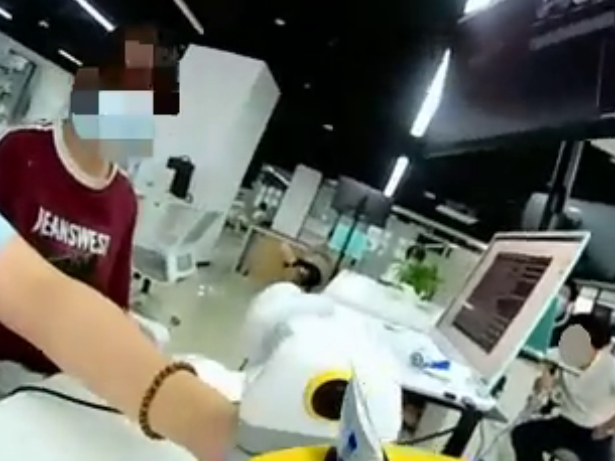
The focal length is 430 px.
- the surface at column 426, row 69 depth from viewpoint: 3.52 m
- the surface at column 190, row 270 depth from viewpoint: 2.87 m
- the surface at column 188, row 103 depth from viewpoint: 4.46 m
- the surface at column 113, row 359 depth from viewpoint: 0.29 m
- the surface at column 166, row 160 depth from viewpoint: 4.27 m
